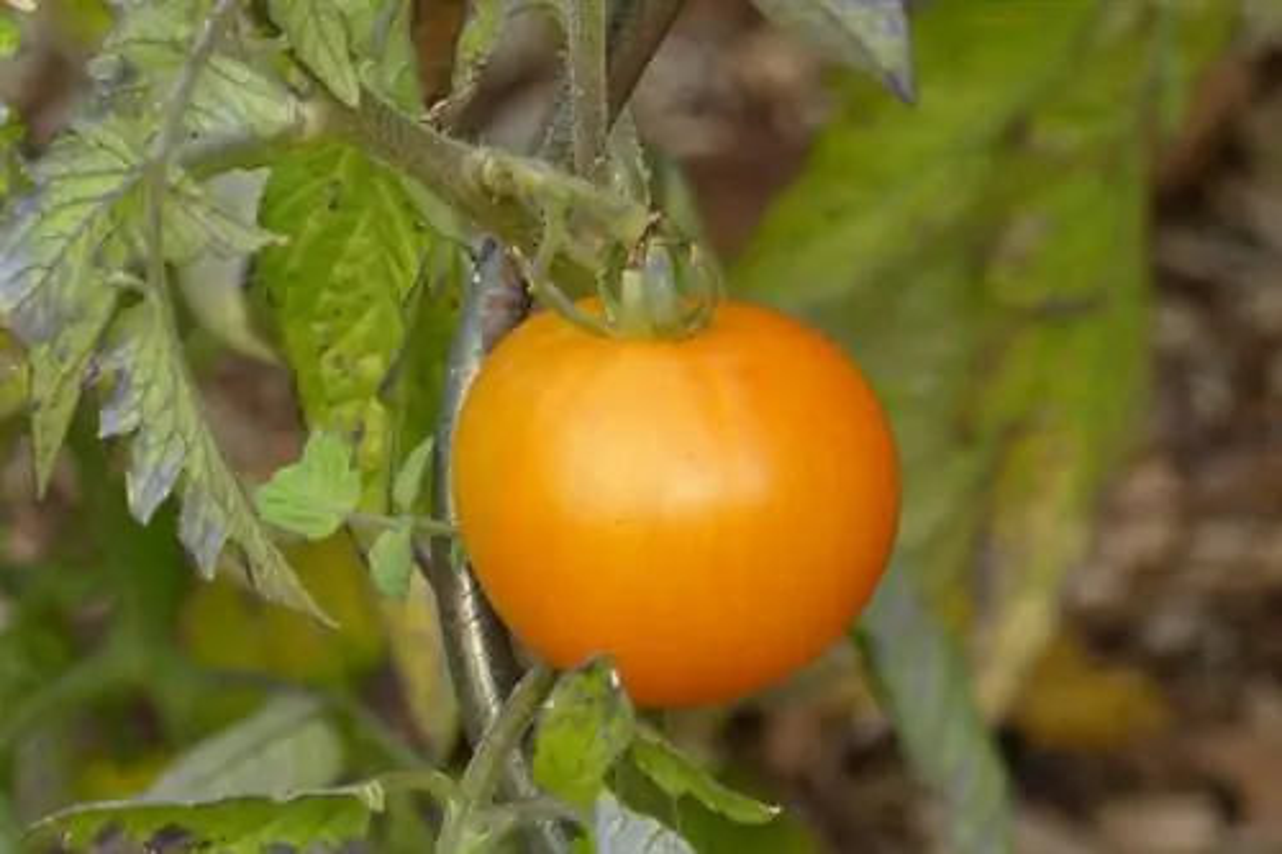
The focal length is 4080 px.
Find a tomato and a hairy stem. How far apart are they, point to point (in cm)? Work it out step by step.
Tomato: at (678, 501), depth ≈ 58.7 cm
Hairy stem: at (496, 188), depth ≈ 59.5 cm
Gap in the image plane ≈ 5.3 cm
Depth gap = 59.5 − 58.7 = 0.8 cm
Distance = √(gap in the image plane² + depth gap²) = √(5.3² + 0.8²) = 5.4 cm
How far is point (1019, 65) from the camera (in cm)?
86.6
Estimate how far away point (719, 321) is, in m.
0.612
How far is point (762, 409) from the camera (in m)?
0.595
